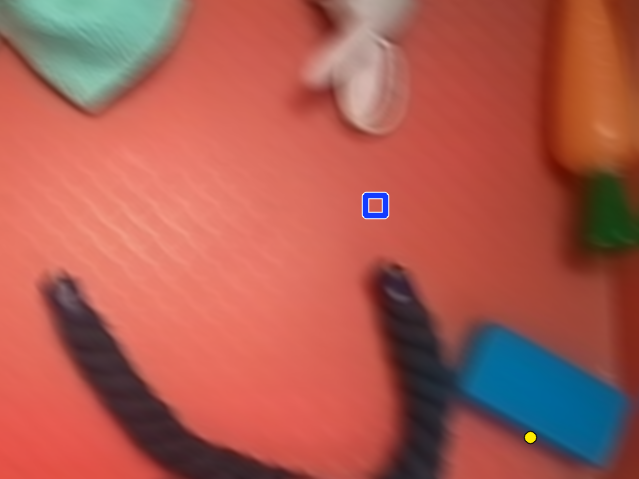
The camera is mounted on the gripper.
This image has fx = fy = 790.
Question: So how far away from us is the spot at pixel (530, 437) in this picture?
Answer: 30.9 centimetres.

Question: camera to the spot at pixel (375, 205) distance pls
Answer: 31.9 centimetres.

